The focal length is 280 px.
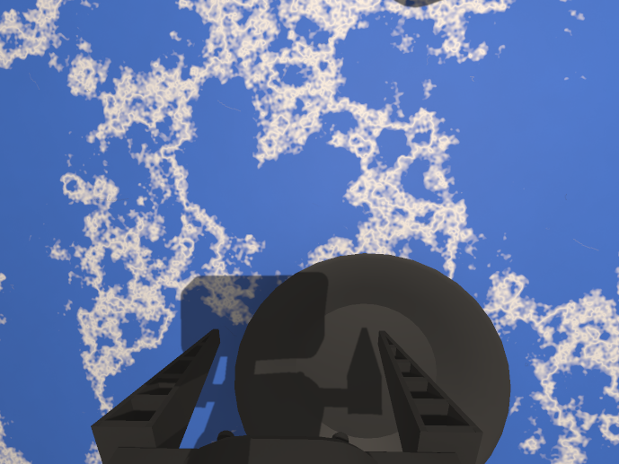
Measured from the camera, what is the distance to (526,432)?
184 mm

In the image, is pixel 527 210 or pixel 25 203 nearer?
pixel 527 210

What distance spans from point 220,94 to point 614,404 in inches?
12.58

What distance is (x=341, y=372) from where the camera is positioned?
0.187 meters

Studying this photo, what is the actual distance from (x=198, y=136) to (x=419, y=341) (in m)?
0.195

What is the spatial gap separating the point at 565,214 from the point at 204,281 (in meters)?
0.234

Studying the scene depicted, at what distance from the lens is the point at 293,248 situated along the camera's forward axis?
187 mm

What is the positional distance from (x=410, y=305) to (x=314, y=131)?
12.5 centimetres

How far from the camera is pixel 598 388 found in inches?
7.02

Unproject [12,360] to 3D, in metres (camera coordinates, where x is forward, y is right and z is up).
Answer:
(0.211, -0.216, -0.093)

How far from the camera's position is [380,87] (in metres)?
0.175

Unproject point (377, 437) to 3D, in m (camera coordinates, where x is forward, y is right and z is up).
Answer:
(0.188, 0.045, -0.136)

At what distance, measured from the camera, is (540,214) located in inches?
6.81

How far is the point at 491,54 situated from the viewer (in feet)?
0.552

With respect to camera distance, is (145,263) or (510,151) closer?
(510,151)

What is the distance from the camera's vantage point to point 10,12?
0.191m

